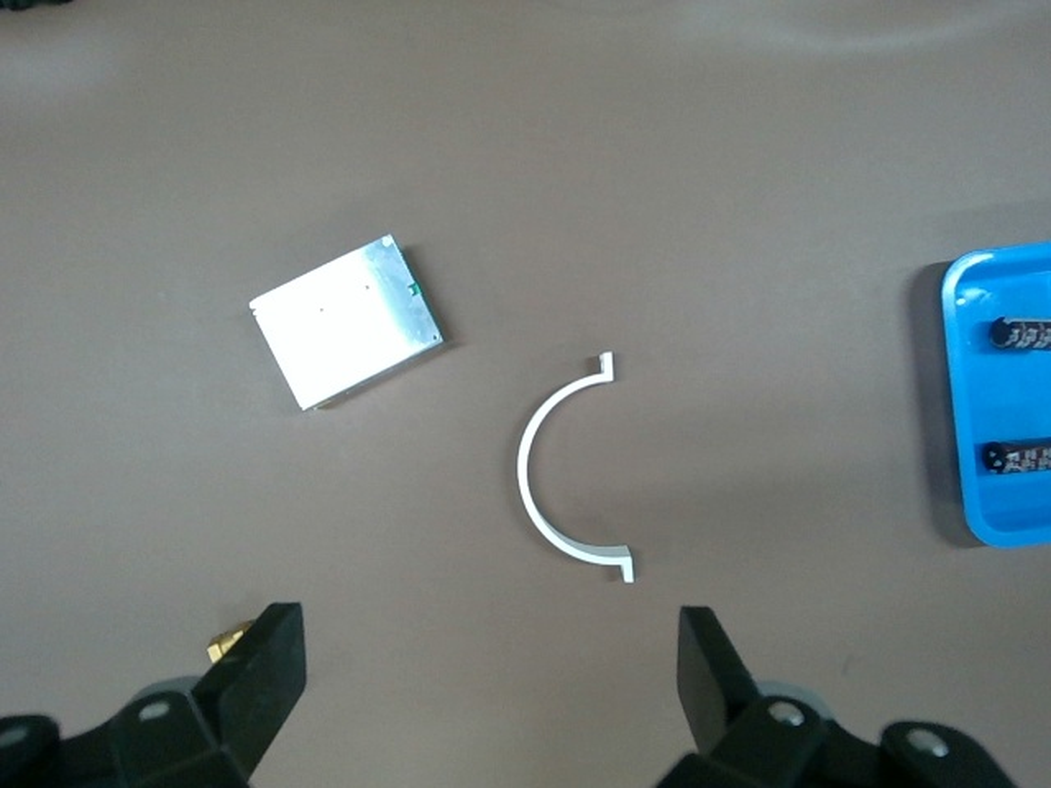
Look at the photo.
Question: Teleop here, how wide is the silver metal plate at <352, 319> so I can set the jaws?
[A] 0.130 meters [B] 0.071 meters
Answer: A

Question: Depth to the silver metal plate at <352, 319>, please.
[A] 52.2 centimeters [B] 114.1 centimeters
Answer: A

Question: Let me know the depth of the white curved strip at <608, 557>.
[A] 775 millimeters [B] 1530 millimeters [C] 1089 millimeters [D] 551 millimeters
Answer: D

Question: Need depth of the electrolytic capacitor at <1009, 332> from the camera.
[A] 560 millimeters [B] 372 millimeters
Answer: A

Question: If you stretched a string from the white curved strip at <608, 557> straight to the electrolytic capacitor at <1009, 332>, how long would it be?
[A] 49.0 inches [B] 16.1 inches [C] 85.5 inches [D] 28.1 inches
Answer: B

